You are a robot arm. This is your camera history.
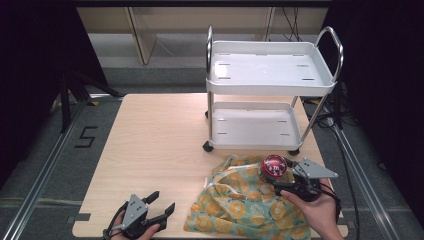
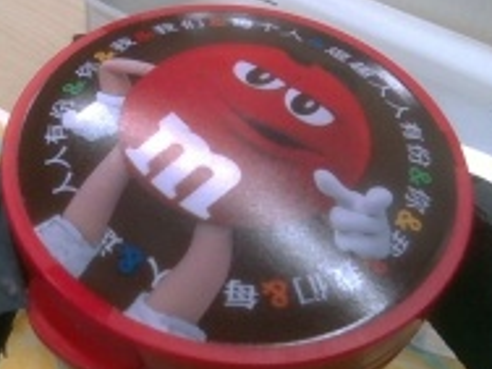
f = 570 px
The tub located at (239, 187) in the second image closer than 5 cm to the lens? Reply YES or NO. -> NO
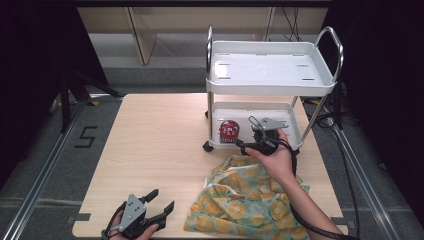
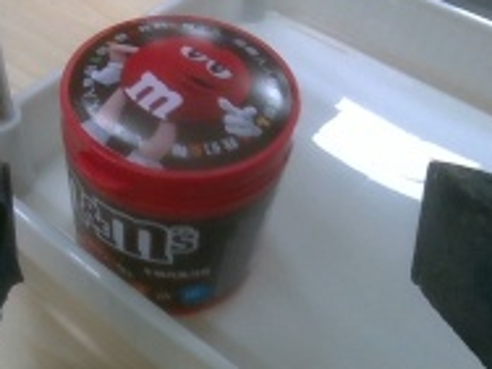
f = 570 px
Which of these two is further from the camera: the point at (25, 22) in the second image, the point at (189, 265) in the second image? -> point at (25, 22) in the second image
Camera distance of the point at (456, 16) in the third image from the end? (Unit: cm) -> 37.2
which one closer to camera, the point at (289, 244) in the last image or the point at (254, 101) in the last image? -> point at (254, 101) in the last image
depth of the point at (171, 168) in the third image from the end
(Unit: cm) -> 7.7
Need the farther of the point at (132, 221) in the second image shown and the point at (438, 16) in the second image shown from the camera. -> point at (438, 16) in the second image shown
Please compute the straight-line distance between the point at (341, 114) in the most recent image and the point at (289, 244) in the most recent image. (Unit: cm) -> 7.8
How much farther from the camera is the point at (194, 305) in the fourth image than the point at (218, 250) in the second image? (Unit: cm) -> 11.2
